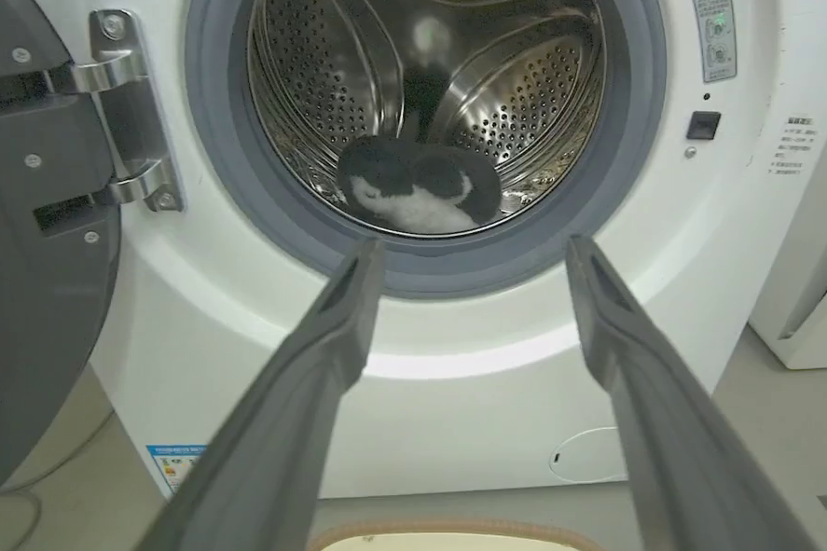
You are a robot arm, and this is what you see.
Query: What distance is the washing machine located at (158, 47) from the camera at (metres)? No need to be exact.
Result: 0.29 m
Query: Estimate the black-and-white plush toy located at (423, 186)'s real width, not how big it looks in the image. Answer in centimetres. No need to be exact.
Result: 9 cm
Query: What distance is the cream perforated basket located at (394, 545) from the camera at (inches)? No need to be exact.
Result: 16 in
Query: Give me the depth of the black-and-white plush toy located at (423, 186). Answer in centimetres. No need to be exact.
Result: 47 cm
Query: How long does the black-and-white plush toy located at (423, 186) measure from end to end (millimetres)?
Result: 166 mm
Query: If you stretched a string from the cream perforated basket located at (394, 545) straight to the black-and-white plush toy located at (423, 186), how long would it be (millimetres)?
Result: 331 mm
